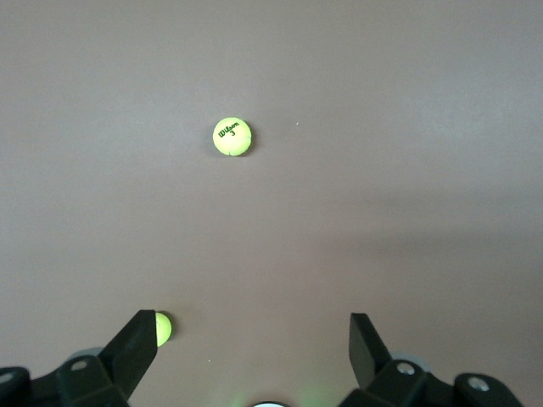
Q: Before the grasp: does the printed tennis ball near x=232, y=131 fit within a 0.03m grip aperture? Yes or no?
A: no
